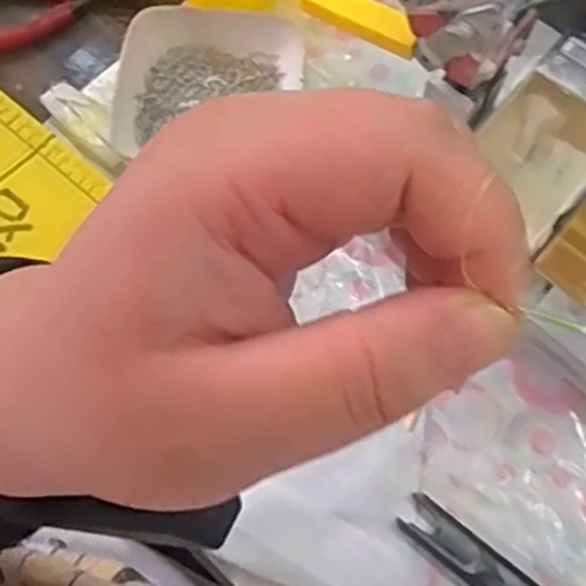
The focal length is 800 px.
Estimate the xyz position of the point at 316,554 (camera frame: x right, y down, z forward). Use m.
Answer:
(0.010, 0.107, 0.351)

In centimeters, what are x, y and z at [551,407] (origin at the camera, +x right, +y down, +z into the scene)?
(11.7, 5.0, 37.1)

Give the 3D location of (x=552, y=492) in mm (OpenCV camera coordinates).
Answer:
(114, 85, 364)

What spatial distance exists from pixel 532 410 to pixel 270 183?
0.28m

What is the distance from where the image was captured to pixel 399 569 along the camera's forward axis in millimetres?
353

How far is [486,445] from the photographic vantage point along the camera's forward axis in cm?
36.6

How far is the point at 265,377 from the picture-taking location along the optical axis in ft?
0.42

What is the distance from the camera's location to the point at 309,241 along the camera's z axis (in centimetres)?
13.2

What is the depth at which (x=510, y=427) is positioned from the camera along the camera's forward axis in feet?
1.21

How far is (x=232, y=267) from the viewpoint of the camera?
0.429ft

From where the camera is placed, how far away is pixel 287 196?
0.13m

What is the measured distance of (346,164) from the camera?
0.12m

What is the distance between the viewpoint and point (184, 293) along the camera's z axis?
0.13 m
